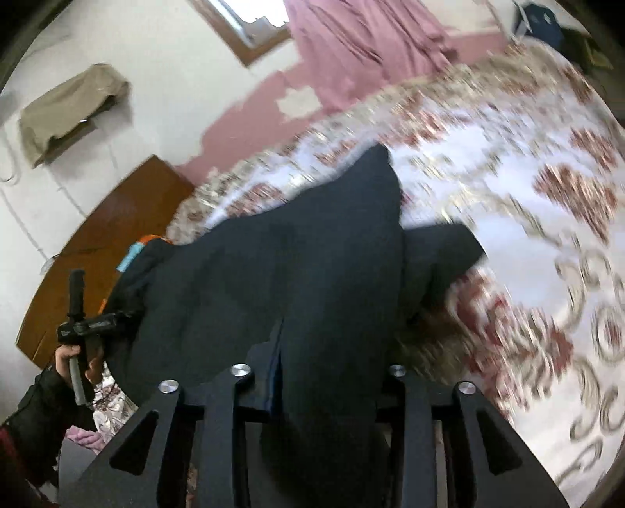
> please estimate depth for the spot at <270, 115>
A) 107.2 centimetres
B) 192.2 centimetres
A) 107.2 centimetres
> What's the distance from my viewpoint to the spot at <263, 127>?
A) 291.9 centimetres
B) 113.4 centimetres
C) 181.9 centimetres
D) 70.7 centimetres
B) 113.4 centimetres
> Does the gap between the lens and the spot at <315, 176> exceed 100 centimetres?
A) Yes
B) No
B) No
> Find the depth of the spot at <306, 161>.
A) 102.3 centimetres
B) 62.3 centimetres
B) 62.3 centimetres
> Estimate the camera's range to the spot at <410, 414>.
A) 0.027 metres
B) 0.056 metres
B) 0.056 metres
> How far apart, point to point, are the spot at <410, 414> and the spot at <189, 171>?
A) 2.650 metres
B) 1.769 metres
B) 1.769 metres
